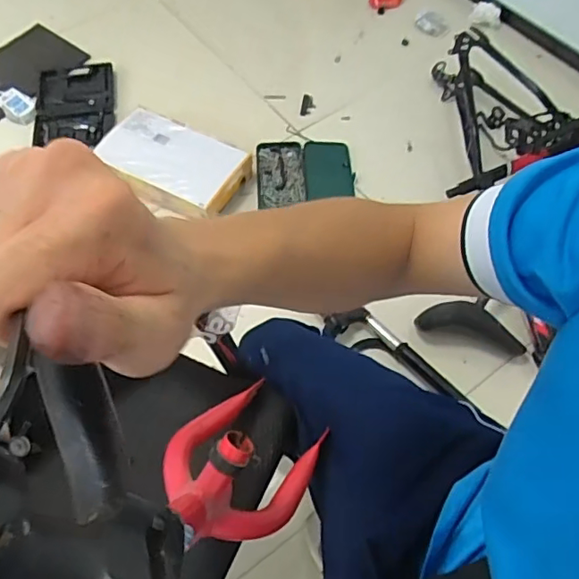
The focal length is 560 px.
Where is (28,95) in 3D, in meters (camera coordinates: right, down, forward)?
(-0.732, -0.544, 1.566)

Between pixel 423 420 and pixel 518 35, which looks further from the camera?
pixel 518 35

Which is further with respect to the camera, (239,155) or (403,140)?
(403,140)

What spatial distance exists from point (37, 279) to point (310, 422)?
54.1 cm

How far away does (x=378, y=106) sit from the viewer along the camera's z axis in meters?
1.59

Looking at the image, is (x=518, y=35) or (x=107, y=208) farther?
(x=518, y=35)

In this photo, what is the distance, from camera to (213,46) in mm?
1677

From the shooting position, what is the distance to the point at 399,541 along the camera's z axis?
0.55 metres

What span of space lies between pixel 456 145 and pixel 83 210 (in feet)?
4.79

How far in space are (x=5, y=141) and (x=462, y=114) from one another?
1237 millimetres

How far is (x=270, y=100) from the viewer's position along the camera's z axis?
1.58m

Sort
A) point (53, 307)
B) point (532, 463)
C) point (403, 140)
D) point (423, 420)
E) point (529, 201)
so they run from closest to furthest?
point (53, 307) < point (529, 201) < point (532, 463) < point (423, 420) < point (403, 140)

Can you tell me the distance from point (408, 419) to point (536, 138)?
865mm

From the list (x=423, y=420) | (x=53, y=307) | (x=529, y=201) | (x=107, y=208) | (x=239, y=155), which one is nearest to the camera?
(x=53, y=307)

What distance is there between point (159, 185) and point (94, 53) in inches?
25.40

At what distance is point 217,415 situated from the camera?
588 millimetres

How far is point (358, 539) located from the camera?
569 millimetres

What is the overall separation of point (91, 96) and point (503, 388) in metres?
1.31

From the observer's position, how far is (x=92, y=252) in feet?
0.53

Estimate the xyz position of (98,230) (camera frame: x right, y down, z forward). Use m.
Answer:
(-0.055, -0.017, 0.162)

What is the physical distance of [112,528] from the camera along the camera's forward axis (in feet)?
0.51

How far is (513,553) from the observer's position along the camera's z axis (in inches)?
14.68

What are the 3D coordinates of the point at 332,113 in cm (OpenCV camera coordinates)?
(12.1, -48.9, 155.7)
